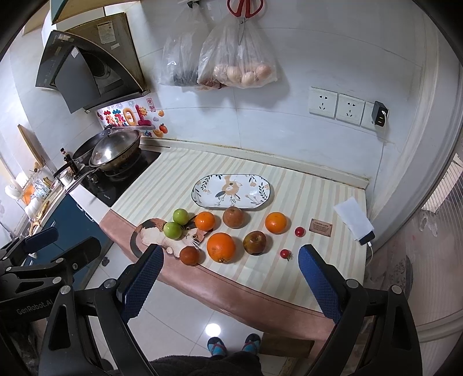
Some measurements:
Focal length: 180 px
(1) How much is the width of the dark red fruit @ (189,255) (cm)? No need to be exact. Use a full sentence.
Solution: Side to side, the width of the dark red fruit @ (189,255) is about 6 centimetres.
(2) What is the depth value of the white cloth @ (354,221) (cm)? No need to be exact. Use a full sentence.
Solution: The distance between the lens and the white cloth @ (354,221) is 48 centimetres.
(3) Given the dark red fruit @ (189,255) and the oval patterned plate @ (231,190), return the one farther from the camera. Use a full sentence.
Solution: Of the dark red fruit @ (189,255) and the oval patterned plate @ (231,190), the more remote from the camera is the oval patterned plate.
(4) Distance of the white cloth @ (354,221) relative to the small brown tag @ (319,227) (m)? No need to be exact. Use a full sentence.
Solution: The Euclidean distance from the small brown tag @ (319,227) to the white cloth @ (354,221) measures 0.13 metres.
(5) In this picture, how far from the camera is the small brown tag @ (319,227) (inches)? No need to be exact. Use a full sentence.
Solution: The z-distance from the camera to the small brown tag @ (319,227) is 20 inches.
